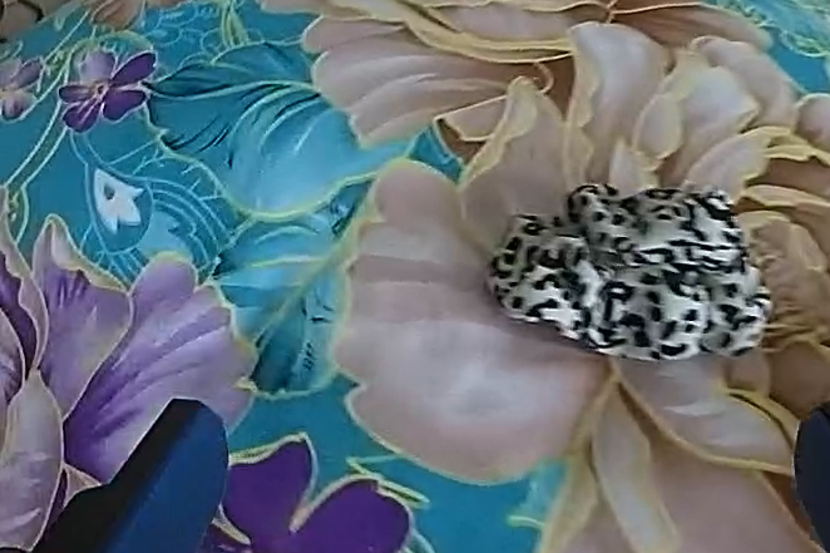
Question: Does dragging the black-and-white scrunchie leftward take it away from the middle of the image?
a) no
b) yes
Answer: a)

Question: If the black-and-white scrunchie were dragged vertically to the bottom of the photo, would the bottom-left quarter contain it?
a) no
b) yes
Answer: a)

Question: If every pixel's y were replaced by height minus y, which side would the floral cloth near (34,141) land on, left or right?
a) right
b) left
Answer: b)

